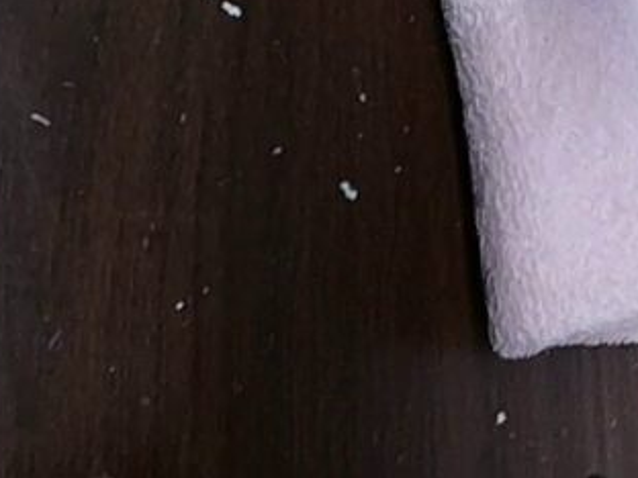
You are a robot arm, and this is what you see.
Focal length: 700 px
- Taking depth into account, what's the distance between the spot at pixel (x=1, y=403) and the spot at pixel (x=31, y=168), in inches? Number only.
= 1.8
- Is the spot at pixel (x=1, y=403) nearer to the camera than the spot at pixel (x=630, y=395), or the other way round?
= spot at pixel (x=1, y=403)
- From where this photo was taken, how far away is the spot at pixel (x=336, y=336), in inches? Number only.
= 6.1
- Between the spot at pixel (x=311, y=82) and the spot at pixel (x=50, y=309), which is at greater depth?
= spot at pixel (x=311, y=82)
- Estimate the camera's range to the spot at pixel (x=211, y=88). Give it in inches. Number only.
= 5.9
